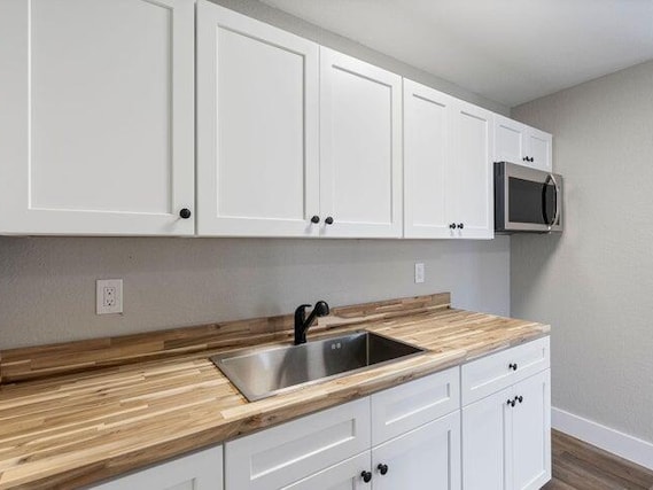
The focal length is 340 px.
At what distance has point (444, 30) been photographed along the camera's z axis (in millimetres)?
1755

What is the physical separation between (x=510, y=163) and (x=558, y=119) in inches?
34.8

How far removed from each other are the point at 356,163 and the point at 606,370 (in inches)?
86.5

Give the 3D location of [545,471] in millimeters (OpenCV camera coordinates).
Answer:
(1133, 1167, 1724)

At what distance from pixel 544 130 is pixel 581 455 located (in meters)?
2.24

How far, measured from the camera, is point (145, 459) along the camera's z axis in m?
0.75

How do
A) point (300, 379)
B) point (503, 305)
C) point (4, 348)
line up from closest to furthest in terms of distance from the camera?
point (4, 348)
point (300, 379)
point (503, 305)

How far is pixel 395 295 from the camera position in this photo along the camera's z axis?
6.61ft

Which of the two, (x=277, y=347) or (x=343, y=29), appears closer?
(x=277, y=347)

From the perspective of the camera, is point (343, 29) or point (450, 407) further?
point (343, 29)

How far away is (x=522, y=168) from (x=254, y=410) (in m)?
2.01

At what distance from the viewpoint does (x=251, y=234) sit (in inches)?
46.7

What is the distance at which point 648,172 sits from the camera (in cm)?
198

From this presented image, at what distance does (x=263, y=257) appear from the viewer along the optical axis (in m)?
1.60

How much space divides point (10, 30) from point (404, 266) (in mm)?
1845

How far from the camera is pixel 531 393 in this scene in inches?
64.7

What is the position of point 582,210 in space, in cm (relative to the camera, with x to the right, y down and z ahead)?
(177, -24, 229)

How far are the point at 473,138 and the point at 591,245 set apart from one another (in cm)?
120

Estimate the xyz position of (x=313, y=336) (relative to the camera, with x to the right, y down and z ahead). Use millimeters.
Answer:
(-57, 431, 1610)

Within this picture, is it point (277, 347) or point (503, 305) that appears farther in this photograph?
point (503, 305)

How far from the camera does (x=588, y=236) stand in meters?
2.26

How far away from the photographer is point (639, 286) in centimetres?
202

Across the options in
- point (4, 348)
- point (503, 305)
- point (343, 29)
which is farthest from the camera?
point (503, 305)
